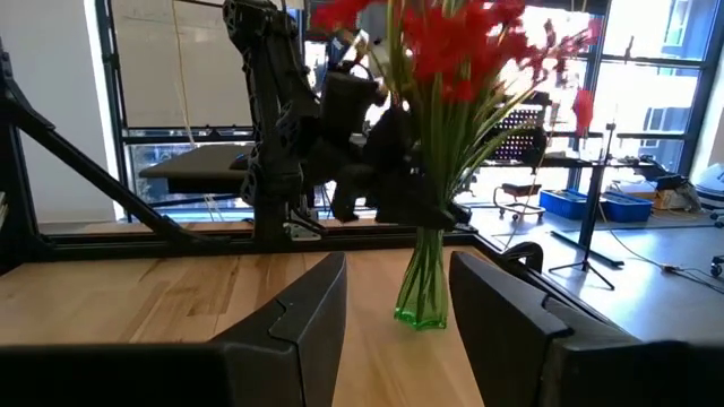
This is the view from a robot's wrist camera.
sideways offset of the green vase at column 423, row 299 from fingertips: Right by 0.049 m.
remaining stroke from fingertips to the green vase at column 423, row 299: 0.243 m.
vertical error from the tool axis to the green vase at column 423, row 299, wrist view: Down by 0.183 m.
